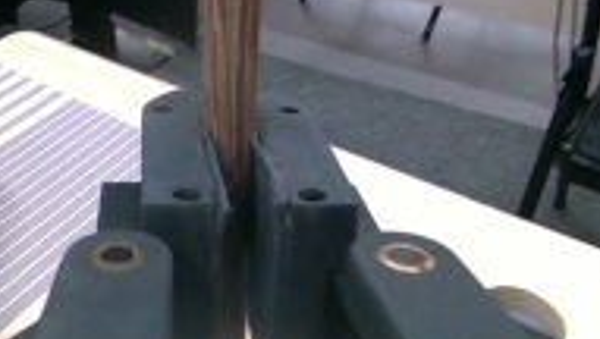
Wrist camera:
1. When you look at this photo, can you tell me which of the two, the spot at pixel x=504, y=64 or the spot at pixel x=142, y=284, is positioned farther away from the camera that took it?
When the spot at pixel x=504, y=64 and the spot at pixel x=142, y=284 are compared by camera distance, the farther is the spot at pixel x=504, y=64.
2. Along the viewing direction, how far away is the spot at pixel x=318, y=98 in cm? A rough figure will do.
Looking through the camera, the spot at pixel x=318, y=98 is about 177 cm away.
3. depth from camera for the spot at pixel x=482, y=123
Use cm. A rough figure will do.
In this image, the depth of the spot at pixel x=482, y=123 is roughly 170 cm.
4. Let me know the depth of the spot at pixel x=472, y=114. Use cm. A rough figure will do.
The depth of the spot at pixel x=472, y=114 is 173 cm.
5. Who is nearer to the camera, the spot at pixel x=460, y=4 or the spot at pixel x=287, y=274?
Checking the spot at pixel x=460, y=4 against the spot at pixel x=287, y=274, the one with less depth is the spot at pixel x=287, y=274.
